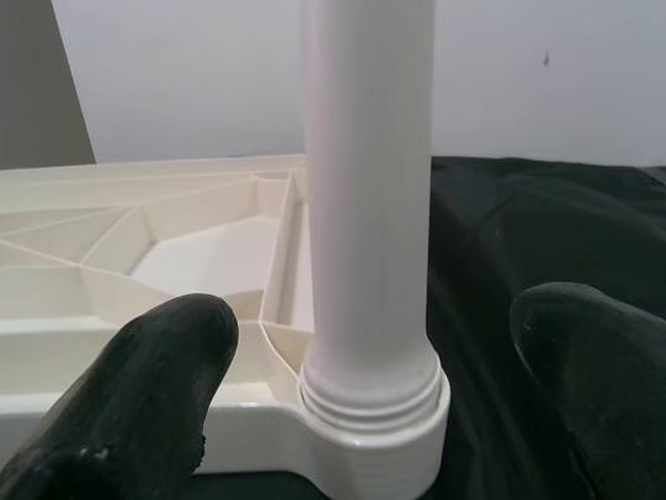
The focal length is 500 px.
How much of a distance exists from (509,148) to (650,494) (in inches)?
17.80

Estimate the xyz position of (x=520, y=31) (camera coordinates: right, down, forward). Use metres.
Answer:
(0.169, -0.197, 0.449)

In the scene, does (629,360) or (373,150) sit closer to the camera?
(629,360)

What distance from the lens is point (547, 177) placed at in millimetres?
470

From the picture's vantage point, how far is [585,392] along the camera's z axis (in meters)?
0.077

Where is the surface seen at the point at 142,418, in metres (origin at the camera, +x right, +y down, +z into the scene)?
(-0.024, 0.021, 0.063)

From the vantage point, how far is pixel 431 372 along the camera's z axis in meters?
0.161

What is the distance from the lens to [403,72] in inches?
4.92

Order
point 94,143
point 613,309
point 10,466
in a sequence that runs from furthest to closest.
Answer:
1. point 94,143
2. point 613,309
3. point 10,466

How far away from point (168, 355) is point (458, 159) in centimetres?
45.9

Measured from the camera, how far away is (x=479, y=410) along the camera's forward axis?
0.204 m

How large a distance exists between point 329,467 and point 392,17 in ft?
0.435

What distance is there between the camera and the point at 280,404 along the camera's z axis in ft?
0.552

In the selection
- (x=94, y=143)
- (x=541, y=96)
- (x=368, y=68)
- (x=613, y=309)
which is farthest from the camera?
(x=94, y=143)

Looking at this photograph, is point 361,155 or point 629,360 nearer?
point 629,360

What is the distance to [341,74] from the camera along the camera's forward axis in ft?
0.407

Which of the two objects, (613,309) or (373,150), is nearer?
(613,309)

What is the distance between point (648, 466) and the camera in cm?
6.4

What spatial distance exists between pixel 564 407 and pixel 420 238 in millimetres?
68

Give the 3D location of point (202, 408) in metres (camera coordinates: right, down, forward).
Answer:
(-0.022, 0.026, 0.082)

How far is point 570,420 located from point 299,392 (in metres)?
0.100

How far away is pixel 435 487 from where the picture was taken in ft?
0.563

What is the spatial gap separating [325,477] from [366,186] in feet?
0.317
